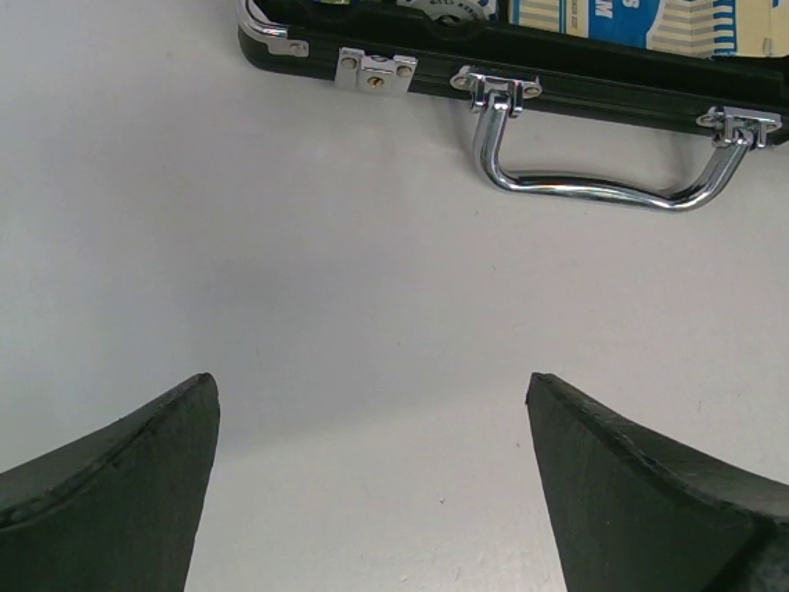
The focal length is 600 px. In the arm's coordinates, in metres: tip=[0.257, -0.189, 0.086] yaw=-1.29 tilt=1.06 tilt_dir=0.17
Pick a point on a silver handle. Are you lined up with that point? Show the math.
Silver handle: at (741, 127)
Where the gripper would land if lowered straight down: (336, 399)
Offset right in the image ~ 0.159 m
Offset up in the image ~ 0.106 m
Image right, in the arm's axes = (cos(yaw), sin(yaw)) = (cos(-1.29), sin(-1.29)) = (0.277, -0.961)
Image up, in the arm's axes = (-sin(yaw), cos(yaw)) = (0.961, 0.277)
Move = offset right * image right + offset up * image up = 0.159 * (0.277, -0.961) + 0.106 * (0.961, 0.277) = (0.146, -0.123) m
Target = tip + move = (0.257, -0.189) + (0.146, -0.123) = (0.403, -0.312) m
Distance to move = sqrt(0.146**2 + (-0.123)**2) = 0.191 m
Lined up (within 0.02 m)? 0.191 >= 0.02, so no
